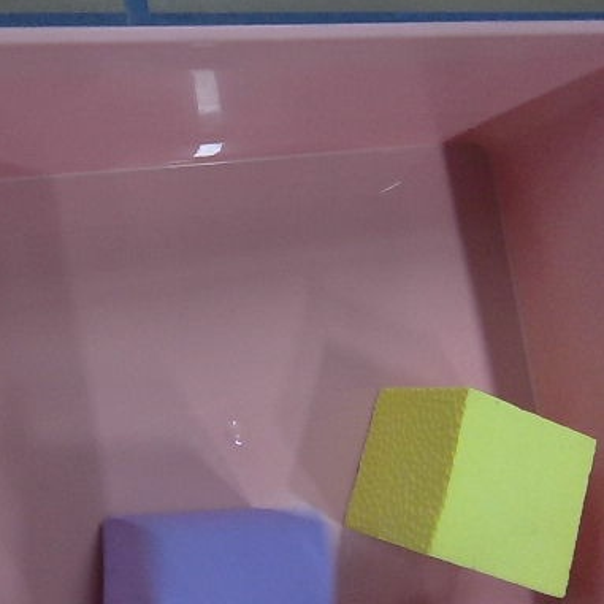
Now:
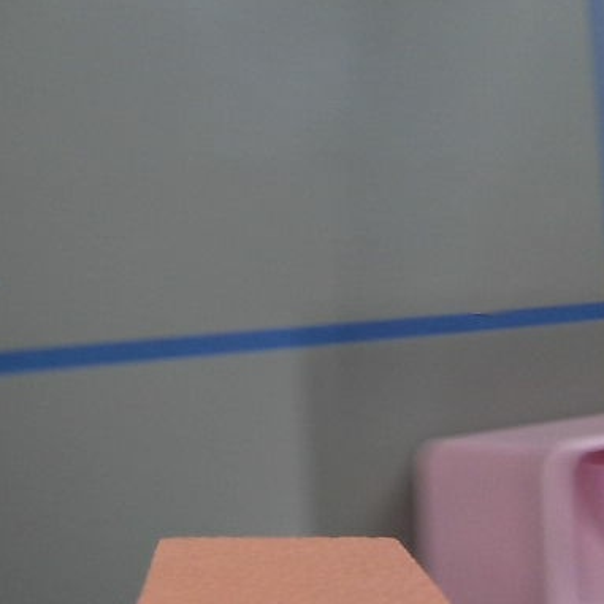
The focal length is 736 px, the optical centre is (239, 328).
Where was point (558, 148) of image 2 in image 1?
out of view
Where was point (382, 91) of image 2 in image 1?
out of view
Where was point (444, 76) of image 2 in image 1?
out of view
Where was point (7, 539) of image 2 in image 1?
out of view
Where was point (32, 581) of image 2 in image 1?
out of view
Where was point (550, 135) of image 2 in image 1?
out of view
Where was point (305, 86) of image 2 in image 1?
out of view
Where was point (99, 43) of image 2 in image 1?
out of view
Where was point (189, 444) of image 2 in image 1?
out of view
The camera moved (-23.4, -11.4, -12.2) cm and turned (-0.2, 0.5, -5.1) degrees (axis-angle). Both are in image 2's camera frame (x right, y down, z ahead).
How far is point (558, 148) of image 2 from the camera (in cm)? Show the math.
Match in image 1: out of view, so can't triangulate
Depth by eye ≈ 41.8 cm
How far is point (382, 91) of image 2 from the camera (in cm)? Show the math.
Match in image 1: out of view, so can't triangulate
Depth by eye ≈ 37.9 cm
